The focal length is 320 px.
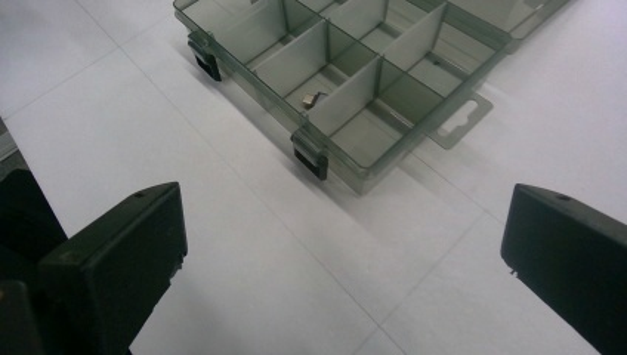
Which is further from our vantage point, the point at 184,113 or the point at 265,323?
the point at 184,113

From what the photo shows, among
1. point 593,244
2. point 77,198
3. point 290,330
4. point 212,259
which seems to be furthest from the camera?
point 77,198

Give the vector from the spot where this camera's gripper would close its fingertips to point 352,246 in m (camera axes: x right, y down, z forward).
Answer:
(0.015, 0.034, 0.078)

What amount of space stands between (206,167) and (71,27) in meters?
0.214

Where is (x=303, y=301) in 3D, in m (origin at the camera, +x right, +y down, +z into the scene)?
(-0.005, 0.070, 0.180)

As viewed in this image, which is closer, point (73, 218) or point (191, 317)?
point (191, 317)

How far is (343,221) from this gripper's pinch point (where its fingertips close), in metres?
0.088

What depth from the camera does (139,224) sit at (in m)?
0.069

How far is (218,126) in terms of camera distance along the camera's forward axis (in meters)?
0.235

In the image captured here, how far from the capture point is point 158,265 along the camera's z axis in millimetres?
75

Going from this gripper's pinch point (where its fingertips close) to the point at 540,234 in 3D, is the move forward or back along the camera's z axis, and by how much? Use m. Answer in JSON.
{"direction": "back", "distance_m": 0.033}

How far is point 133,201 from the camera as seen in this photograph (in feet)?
0.251

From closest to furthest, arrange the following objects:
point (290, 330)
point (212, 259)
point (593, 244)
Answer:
1. point (593, 244)
2. point (290, 330)
3. point (212, 259)

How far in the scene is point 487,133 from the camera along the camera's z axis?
0.213 metres

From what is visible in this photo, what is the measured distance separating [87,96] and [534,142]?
333 millimetres

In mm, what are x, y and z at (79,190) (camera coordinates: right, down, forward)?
(-164, 9, 224)

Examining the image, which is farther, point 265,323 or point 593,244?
point 265,323

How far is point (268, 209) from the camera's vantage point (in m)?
0.205

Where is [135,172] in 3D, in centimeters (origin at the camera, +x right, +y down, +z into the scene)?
(-12.5, -0.3, 22.6)

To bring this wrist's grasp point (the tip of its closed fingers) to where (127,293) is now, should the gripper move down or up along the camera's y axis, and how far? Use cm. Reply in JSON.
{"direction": "down", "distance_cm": 1.7}

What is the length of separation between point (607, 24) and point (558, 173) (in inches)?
5.60

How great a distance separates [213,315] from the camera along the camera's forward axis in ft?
0.597

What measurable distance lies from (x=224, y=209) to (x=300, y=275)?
6.6cm

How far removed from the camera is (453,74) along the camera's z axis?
23.3cm

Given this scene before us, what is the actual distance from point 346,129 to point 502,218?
11.0cm

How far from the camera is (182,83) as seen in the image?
0.256 m

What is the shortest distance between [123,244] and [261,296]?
0.434ft
